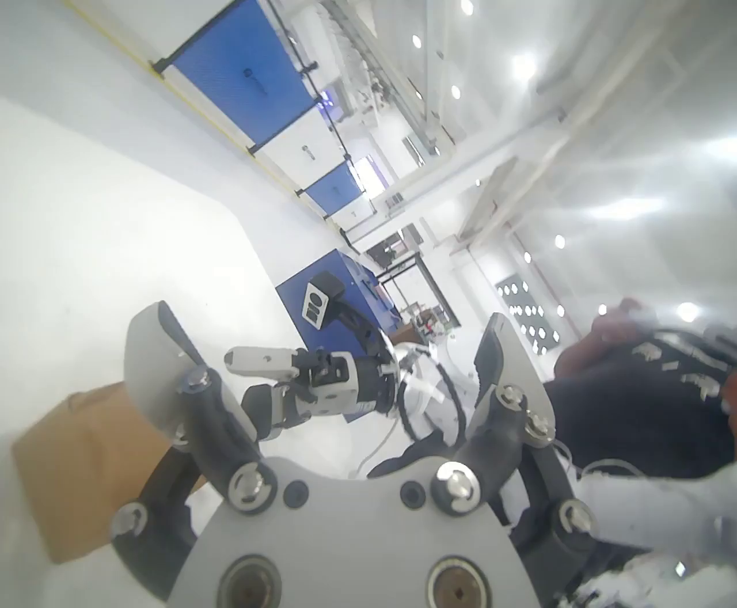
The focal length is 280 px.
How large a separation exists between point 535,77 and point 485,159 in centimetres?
145.0

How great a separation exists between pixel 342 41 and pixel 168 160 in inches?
200.79

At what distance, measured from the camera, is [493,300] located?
672.5 cm

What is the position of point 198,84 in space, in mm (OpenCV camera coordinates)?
(-1553, -2136, 2535)

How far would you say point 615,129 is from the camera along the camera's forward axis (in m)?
4.045

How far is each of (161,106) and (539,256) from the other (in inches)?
286.70

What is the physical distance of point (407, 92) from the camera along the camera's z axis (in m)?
5.508

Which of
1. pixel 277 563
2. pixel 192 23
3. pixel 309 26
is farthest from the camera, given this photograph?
pixel 309 26

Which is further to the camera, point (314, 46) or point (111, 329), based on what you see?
point (314, 46)

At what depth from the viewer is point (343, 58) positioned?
17.107ft

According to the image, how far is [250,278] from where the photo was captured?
21.63 inches

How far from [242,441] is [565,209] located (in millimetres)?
7054

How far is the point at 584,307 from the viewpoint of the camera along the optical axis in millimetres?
5608

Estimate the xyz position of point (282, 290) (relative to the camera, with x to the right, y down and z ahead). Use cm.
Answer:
(-19.4, -3.5, 71.8)

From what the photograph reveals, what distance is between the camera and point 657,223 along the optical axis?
387.3 centimetres

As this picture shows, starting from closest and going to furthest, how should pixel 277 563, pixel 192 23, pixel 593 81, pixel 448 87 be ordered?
pixel 277 563 < pixel 192 23 < pixel 593 81 < pixel 448 87

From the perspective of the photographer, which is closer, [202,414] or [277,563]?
[277,563]

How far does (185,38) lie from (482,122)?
17.126 feet

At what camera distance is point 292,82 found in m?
2.924

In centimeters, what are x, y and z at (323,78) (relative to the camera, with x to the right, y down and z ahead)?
(-69.8, -454.7, 538.0)

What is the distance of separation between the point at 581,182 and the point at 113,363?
677.5 centimetres

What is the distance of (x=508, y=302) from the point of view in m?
6.563

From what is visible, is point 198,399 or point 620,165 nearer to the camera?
point 198,399
